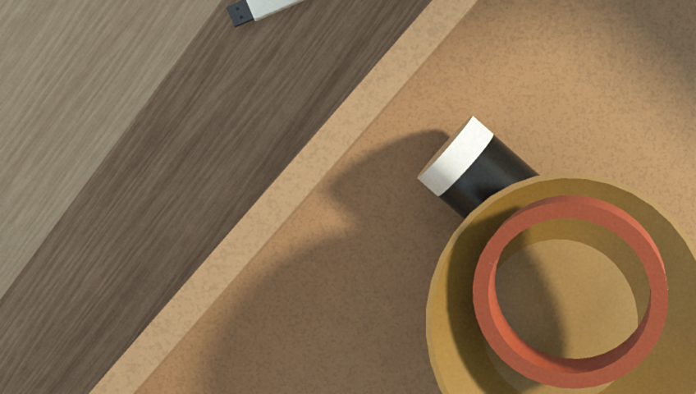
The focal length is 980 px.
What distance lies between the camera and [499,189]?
517mm

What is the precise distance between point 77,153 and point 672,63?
1.088 metres

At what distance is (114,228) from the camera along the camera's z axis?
0.567 meters

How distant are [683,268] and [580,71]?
0.420 ft

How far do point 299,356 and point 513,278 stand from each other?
0.137 meters

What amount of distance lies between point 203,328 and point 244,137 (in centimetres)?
11.3

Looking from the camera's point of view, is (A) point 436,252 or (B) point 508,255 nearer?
(B) point 508,255

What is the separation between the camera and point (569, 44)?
0.559 meters

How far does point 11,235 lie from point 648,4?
115.5cm

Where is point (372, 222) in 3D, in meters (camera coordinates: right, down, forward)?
(0.014, 0.015, 0.563)

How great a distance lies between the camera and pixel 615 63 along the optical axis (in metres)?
0.559

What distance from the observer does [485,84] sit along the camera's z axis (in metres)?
0.560

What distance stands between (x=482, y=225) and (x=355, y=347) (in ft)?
0.398

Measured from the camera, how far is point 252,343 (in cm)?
56.6

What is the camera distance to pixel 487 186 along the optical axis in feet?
1.695

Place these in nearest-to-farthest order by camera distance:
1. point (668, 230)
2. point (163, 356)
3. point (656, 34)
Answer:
point (163, 356) → point (668, 230) → point (656, 34)

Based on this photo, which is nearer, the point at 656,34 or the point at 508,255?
the point at 508,255

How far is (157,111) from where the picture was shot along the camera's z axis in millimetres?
564

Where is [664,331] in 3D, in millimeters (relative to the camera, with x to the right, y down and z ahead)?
(165, 70, 510)

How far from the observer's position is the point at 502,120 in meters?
0.561

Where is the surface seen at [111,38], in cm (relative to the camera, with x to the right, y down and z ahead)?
(-35.5, -23.7, 146.5)

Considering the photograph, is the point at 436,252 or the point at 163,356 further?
the point at 436,252

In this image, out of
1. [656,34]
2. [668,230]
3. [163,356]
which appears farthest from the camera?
[656,34]
